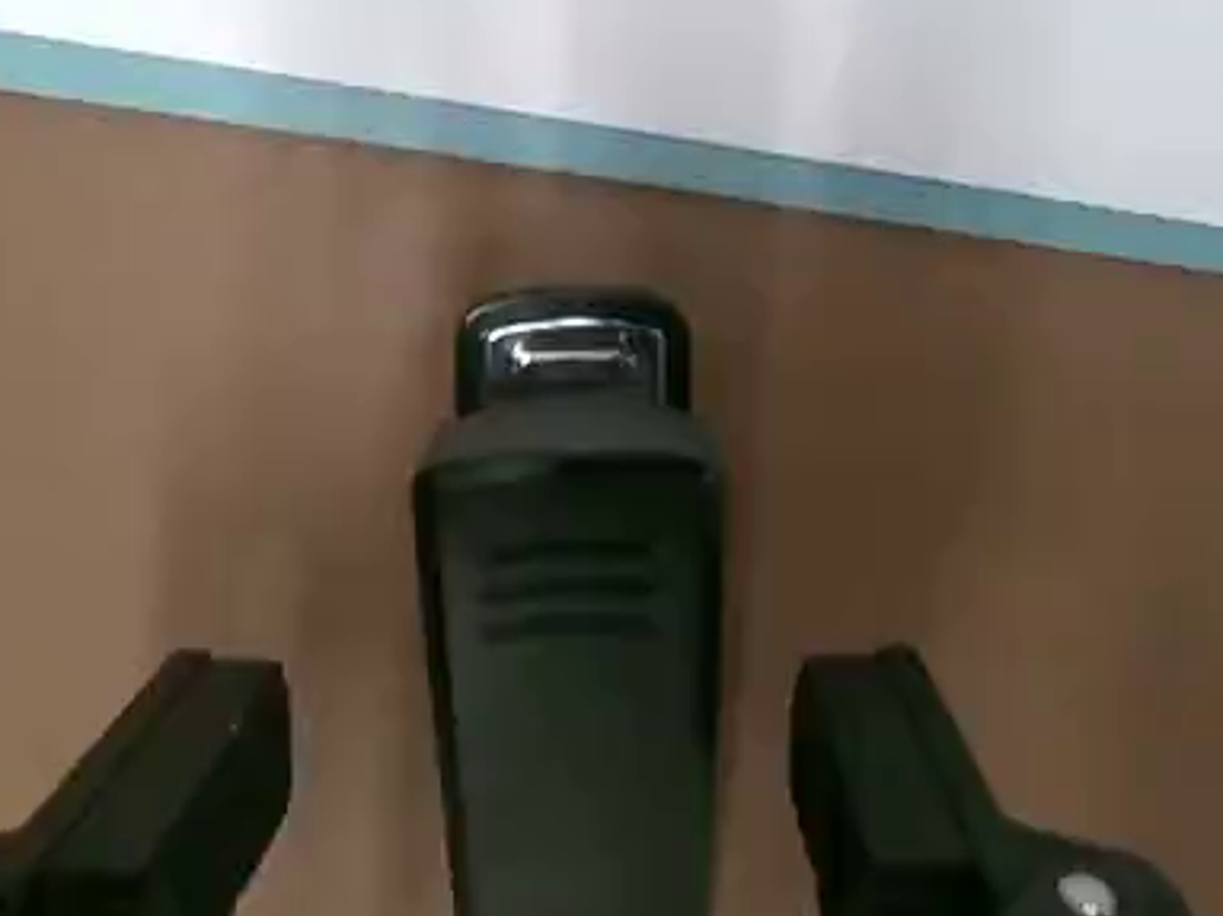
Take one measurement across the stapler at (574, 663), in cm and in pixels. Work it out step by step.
Actual size ≈ 3.4 cm
Endpoints: (429, 663), (720, 663)
Size in pixels = 720 − 429 = 291 px
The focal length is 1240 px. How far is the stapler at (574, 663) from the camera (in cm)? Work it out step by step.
Distance from the camera = focal length × actual size / size in pixels = 1240 × 3.4 / 291 = 14.5 cm
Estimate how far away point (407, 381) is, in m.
0.210
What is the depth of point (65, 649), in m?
0.212
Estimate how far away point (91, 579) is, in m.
0.211
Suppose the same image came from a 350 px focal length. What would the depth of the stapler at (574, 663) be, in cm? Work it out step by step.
Distance from the camera = focal length × actual size / size in pixels = 350 × 3.4 / 291 = 4.1 cm
